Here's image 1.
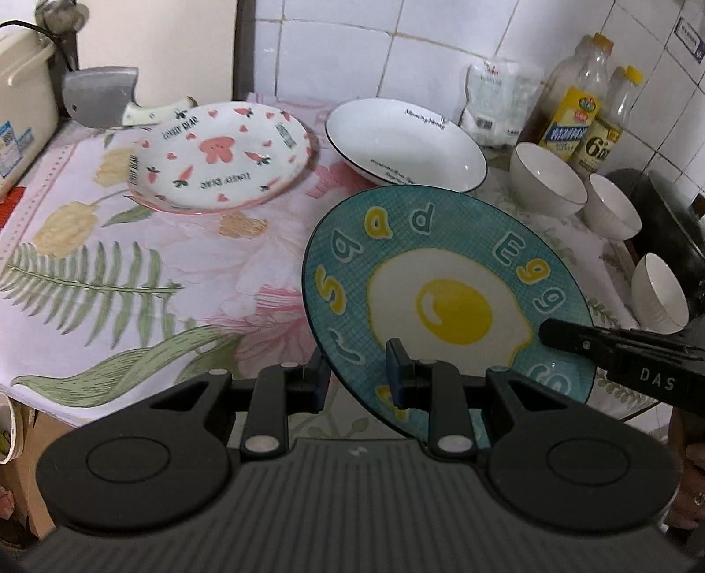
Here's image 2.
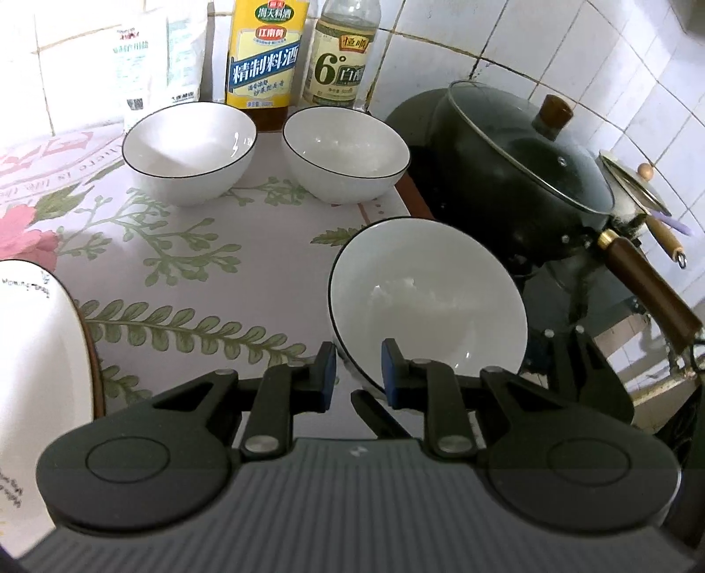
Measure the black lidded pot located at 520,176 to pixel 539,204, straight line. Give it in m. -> 0.032 m
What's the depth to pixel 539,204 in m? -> 0.268 m
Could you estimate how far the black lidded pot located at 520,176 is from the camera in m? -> 0.263 m
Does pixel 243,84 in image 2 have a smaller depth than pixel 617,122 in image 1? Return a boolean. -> true
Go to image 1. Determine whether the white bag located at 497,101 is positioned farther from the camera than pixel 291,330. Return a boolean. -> true
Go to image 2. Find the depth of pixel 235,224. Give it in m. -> 0.265 m
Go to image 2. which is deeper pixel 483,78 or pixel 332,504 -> pixel 483,78
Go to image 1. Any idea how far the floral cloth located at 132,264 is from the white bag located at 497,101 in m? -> 0.489 m
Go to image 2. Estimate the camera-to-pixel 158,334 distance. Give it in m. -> 0.195 m
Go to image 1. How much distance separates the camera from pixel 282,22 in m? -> 0.336 m
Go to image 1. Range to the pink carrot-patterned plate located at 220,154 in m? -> 0.334 m
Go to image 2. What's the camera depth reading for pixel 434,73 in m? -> 0.406 m
